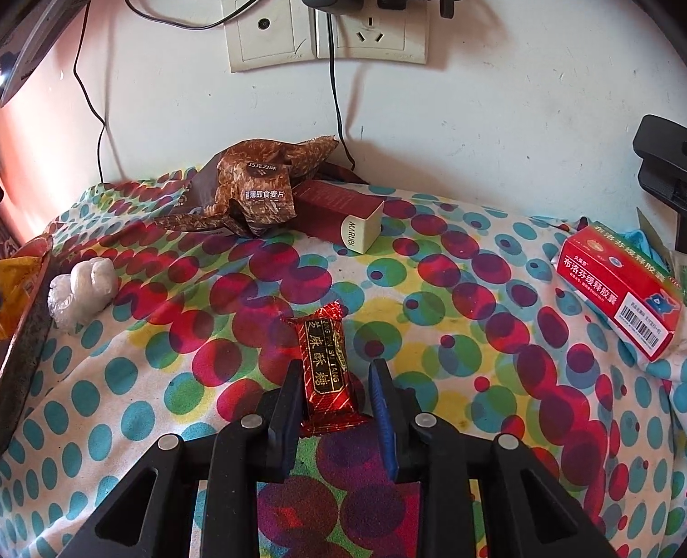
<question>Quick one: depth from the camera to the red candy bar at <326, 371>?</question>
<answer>10.6 cm.</answer>
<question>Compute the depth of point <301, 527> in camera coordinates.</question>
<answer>7.5 cm.</answer>
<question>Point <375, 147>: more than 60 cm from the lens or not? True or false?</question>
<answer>False.</answer>
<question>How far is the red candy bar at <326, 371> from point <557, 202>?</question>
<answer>25.5 cm.</answer>
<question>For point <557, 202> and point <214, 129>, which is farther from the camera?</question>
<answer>Point <214, 129>.</answer>
